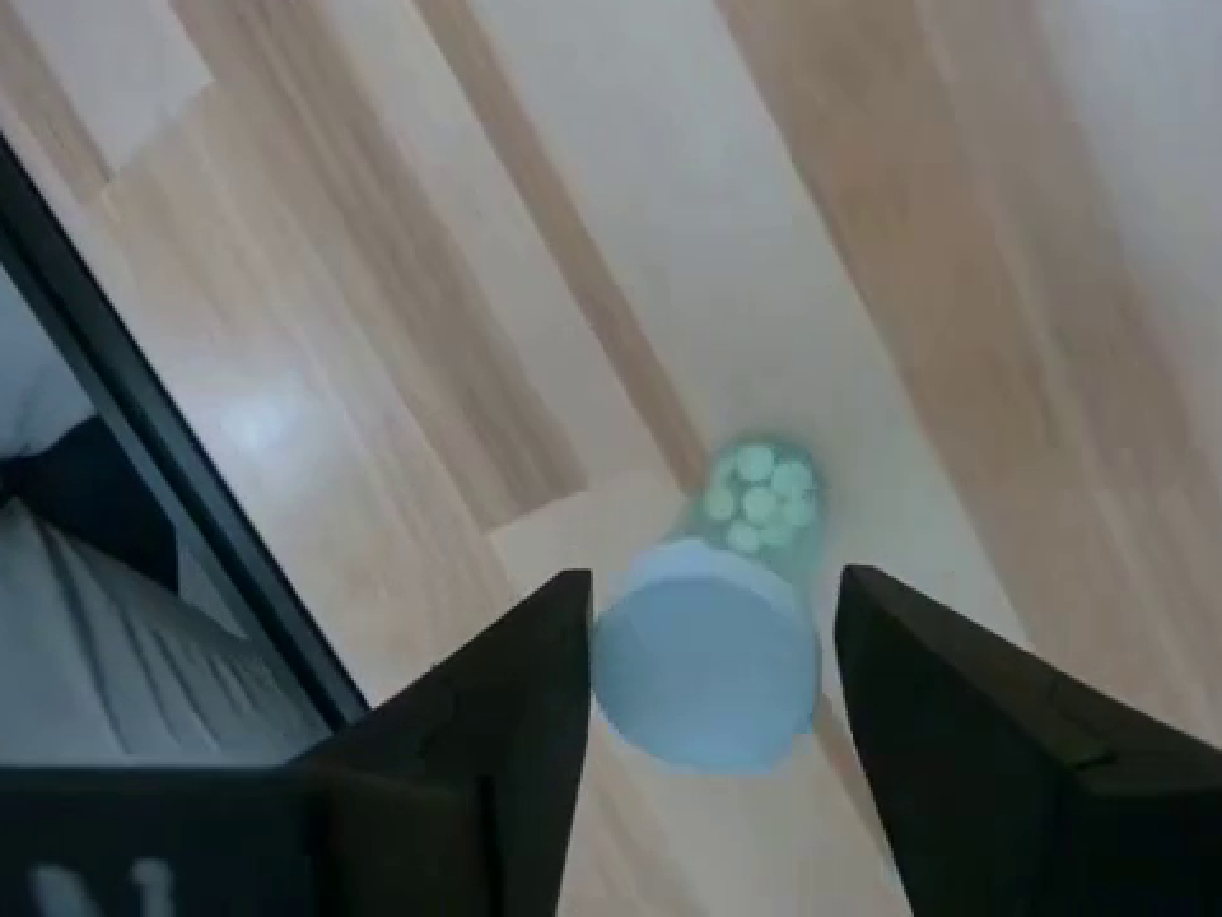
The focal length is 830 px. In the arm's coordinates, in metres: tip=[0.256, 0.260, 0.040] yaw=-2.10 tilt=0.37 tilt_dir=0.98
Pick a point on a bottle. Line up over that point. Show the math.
Bottle: pixel (711, 638)
Going straight down, the gripper lands at: (717, 602)
Error right in the image ≈ 0.004 m
Error up in the image ≈ 0.003 m
Image right, in the arm's axes = (cos(yaw), sin(yaw)) = (cos(-2.10), sin(-2.10)) = (-0.505, -0.863)
Image up, in the arm's axes = (-sin(yaw), cos(yaw)) = (0.863, -0.505)
Move = error right * image right + error up * image up = 0.004 * (-0.505, -0.863) + 0.003 * (0.863, -0.505) = (0.001, -0.005) m
Goal = tip + move = (0.256, 0.260) + (0.001, -0.005) = (0.257, 0.255) m
Distance to move = sqrt(0.001^2 + (-0.005)^2) = 0.005 m
Lined up before moving (within 0.02 m)? 0.005 < 0.02, so yes
